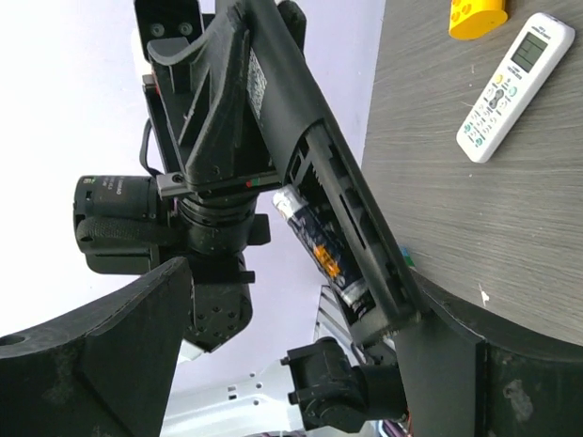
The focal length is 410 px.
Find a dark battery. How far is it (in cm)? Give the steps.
Position in the image: (333, 258)
Edges: (280, 189), (367, 303)
Apparent span = sqrt((367 - 280)^2 + (303 - 189)^2) = 143 px
True span: about 4.5 cm
Distance from the camera = focal length * true span / apparent span = 410 * 4.5 / 143 = 12.9 cm
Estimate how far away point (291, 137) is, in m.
0.128
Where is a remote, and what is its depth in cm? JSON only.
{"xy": [543, 39], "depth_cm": 33.1}
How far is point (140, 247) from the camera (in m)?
0.286
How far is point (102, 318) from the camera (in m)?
0.091
